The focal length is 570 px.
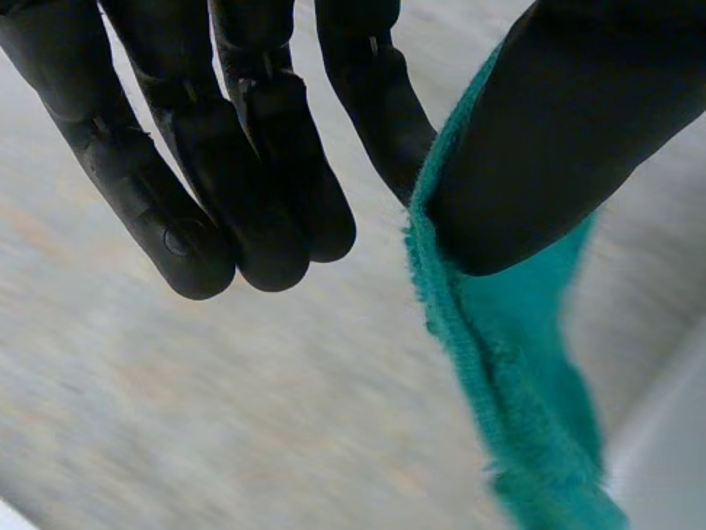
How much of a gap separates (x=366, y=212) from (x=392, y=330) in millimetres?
121

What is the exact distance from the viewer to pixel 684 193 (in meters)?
0.608

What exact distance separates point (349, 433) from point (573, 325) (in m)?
0.252

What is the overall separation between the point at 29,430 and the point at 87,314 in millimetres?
129

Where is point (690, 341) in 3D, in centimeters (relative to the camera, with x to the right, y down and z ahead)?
(34.7, 8.0, 59.0)

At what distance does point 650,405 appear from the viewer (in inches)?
22.49

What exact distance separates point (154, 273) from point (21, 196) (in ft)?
0.516

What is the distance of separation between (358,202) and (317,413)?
215mm

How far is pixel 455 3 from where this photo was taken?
2.020 feet

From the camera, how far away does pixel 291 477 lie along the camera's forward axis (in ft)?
1.814

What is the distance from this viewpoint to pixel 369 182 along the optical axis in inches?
22.99

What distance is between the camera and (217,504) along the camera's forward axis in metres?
0.547

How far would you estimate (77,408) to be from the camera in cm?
54.9

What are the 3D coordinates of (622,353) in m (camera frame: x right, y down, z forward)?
(0.276, 0.091, 0.586)

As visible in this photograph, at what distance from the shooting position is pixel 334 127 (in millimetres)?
583

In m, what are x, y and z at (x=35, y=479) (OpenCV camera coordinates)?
(-0.316, 0.214, 0.542)

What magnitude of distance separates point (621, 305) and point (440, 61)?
31.4 cm

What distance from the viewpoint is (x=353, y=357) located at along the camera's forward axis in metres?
0.565
